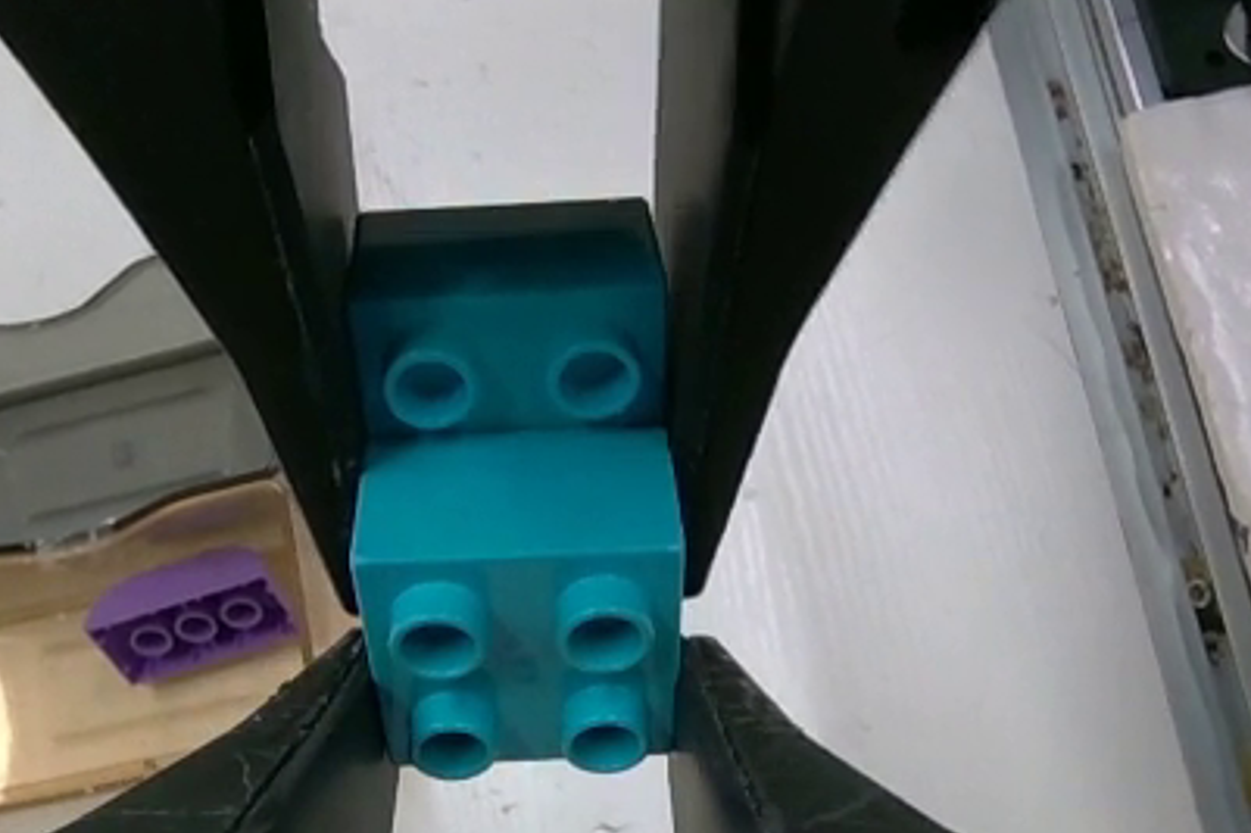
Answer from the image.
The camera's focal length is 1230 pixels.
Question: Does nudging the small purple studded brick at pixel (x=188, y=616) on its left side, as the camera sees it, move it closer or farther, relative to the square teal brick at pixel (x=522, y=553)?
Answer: closer

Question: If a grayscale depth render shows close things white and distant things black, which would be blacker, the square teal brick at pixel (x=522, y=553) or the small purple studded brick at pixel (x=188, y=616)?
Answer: the small purple studded brick

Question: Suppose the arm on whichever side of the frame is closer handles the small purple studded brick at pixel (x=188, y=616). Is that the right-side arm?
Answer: no

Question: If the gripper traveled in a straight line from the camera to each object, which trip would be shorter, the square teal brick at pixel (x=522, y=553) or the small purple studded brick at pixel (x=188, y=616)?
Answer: the square teal brick

